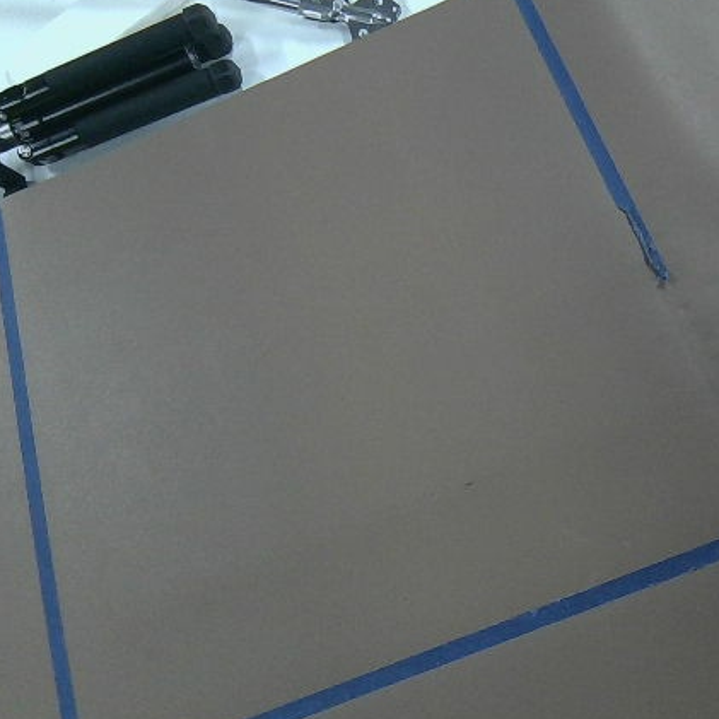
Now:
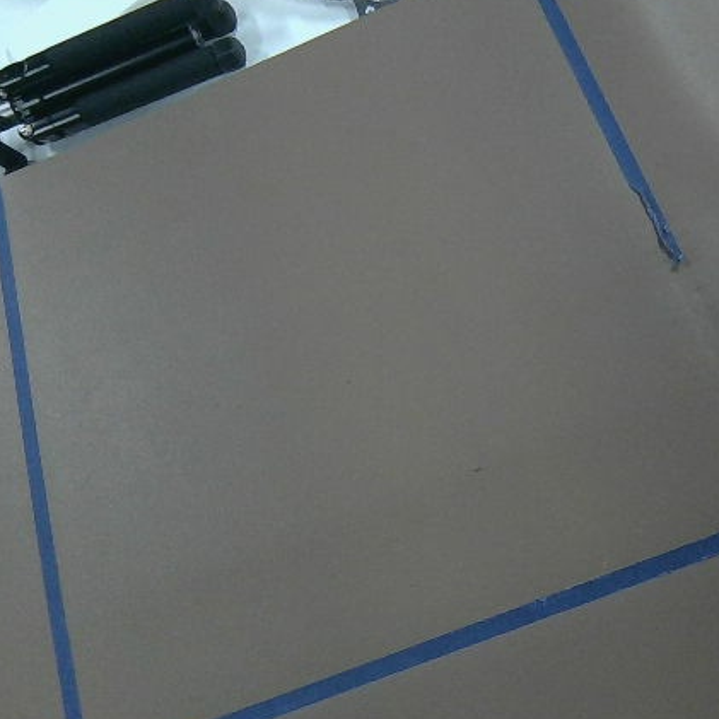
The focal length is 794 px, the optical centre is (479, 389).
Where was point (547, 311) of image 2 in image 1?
[536, 328]
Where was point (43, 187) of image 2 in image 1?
[42, 208]
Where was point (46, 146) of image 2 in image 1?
[46, 167]
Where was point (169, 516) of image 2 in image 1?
[166, 531]
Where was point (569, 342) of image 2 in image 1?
[558, 358]
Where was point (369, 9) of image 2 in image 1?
[363, 32]
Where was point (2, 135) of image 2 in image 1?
[2, 157]
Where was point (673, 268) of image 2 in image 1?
[659, 285]
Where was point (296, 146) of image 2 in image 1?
[290, 167]
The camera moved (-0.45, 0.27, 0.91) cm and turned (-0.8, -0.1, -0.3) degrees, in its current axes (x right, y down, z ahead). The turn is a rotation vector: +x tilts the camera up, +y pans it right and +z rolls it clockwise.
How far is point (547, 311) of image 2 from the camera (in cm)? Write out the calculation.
In image 1: (536, 328)
Lens distortion: small
Without the rotation = (536, 328) rotated by (0.8, 0.1, 0.3) degrees = (538, 317)
Disparity in x = 538 − 547 = -9 px, too small to triangulate
Depth ≈ 45.2 cm
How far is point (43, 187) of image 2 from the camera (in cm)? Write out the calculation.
In image 1: (42, 208)
Lens distortion: small
Without the rotation = (42, 208) rotated by (0.8, 0.1, 0.3) degrees = (43, 194)
Disparity in y = 194 − 187 = 7 px, too small to triangulate
Depth ≈ 55.2 cm
